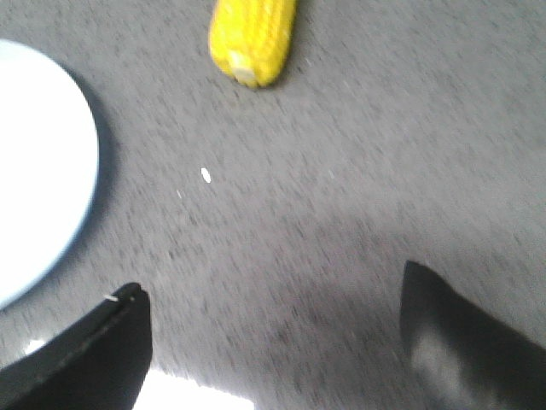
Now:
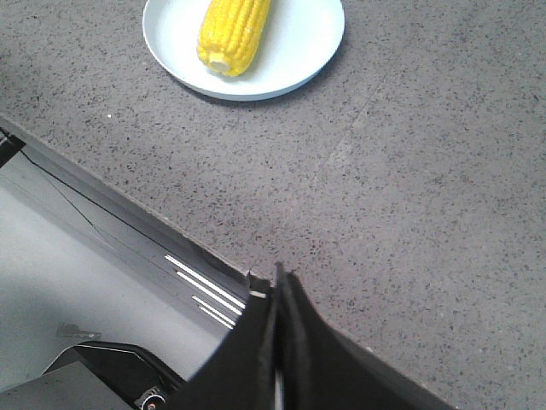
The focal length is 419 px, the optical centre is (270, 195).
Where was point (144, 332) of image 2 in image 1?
hidden
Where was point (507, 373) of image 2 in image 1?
out of view
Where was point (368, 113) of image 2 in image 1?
[172, 255]
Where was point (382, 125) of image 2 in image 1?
[195, 271]
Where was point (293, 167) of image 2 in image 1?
hidden
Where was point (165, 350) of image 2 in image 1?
hidden
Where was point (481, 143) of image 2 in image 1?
[327, 250]
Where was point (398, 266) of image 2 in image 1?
out of view
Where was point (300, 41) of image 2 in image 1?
[51, 168]
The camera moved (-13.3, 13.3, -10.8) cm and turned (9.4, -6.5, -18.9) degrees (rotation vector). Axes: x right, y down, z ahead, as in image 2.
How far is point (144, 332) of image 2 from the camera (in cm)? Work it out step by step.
In image 1: hidden, so can't triangulate
Depth by eye ≈ 119.9 cm
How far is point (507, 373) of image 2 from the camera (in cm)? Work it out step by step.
In image 1: out of view, so can't triangulate
Depth by eye ≈ 27.5 cm
